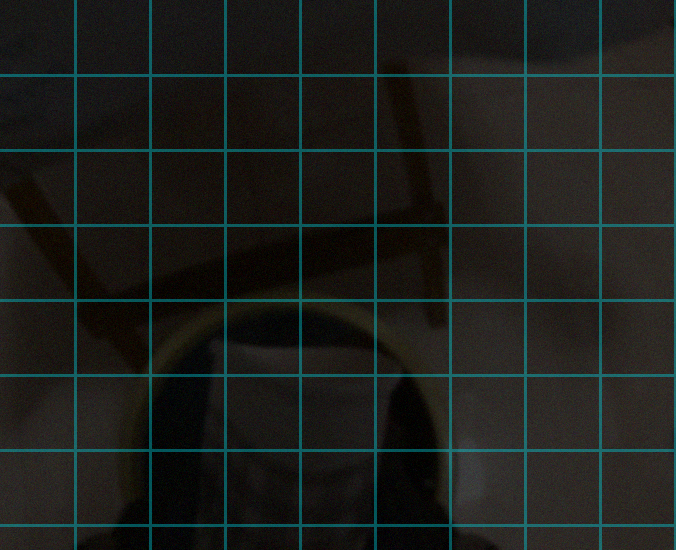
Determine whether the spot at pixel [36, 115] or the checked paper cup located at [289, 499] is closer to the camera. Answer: I'd say the spot at pixel [36, 115].
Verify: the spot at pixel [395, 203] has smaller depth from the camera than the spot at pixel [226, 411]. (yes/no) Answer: No
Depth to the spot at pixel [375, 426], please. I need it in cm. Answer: Approximately 10.1 cm.
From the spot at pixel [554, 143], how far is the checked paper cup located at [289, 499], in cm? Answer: approx 67.0 cm
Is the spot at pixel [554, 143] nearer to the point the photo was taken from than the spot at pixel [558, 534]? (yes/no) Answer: No
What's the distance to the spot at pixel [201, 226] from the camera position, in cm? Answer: Its depth is about 63.9 cm.
